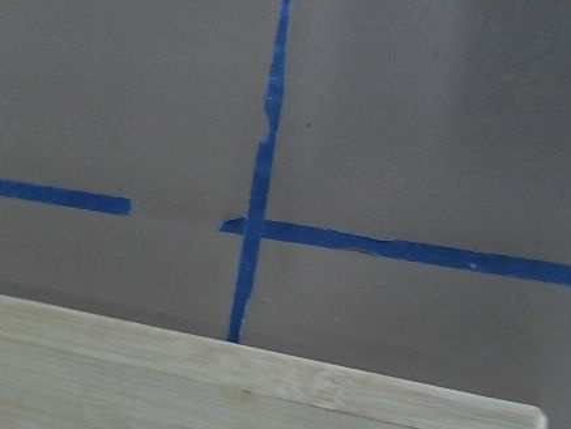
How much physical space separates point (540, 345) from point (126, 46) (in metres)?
0.272

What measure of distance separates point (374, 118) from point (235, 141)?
0.075 meters

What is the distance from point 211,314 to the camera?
32.1 centimetres

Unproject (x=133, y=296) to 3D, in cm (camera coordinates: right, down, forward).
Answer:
(-8.3, 4.5, 33.3)

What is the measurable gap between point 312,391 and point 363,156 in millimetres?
120

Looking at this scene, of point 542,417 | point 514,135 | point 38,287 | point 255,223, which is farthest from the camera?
point 38,287

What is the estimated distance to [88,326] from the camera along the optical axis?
0.321 meters

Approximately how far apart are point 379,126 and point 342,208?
0.150 ft

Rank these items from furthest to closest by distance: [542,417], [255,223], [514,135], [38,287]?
[38,287] → [255,223] → [514,135] → [542,417]

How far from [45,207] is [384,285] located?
0.199m

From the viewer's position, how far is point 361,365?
29.8 cm

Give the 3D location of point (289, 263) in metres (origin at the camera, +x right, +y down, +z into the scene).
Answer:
(0.002, 0.025, 0.313)

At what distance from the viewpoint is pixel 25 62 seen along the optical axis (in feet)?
1.201

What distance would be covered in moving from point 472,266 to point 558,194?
0.053 meters

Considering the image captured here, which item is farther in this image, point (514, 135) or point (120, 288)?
point (120, 288)

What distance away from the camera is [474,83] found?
0.298 m

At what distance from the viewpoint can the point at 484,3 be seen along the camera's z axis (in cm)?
30.1

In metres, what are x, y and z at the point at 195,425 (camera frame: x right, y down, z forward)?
(-0.045, 0.105, 0.298)

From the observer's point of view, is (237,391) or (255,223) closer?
(237,391)

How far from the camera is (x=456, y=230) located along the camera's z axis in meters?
0.293

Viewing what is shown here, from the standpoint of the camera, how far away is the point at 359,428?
27.8cm

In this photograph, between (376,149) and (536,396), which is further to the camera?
(376,149)

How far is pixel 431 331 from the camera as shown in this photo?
29.1cm
